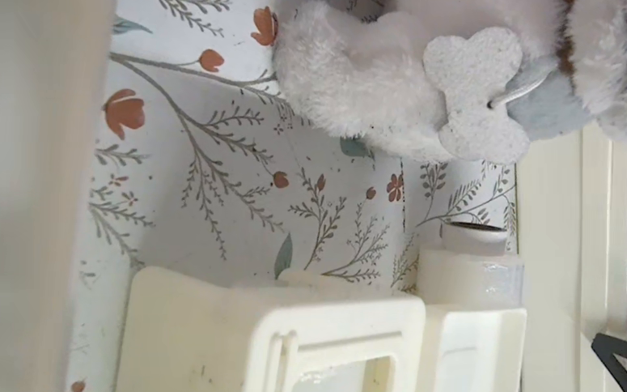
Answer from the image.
viewer distance to the spot at pixel x=310, y=140: 0.28m
d(the spot at pixel x=209, y=140, the spot at pixel x=489, y=159): 0.12m
range to the spot at pixel x=209, y=83: 0.23m
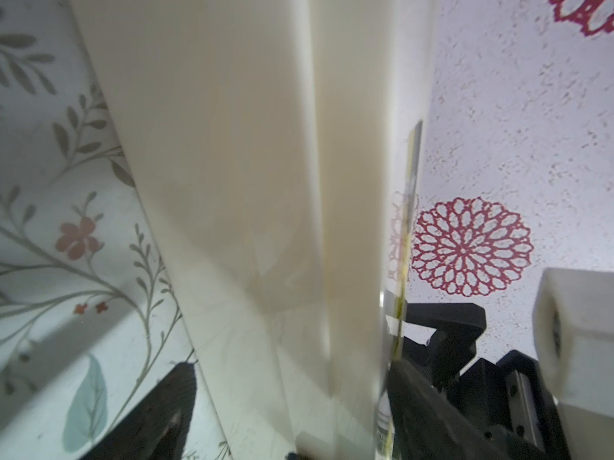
viewer distance to the spot at pixel x=467, y=326: 0.17m
d(the spot at pixel x=311, y=218, the spot at pixel x=210, y=414): 0.15m
range to the spot at pixel x=136, y=183: 0.09m
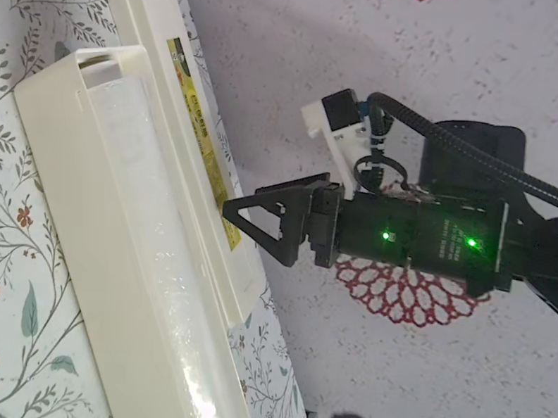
viewer distance to the spot at pixel x=25, y=358: 0.28m
d(the spot at pixel x=551, y=413, the spot at pixel x=115, y=105): 0.59m
range to the spot at pixel x=32, y=112: 0.30m
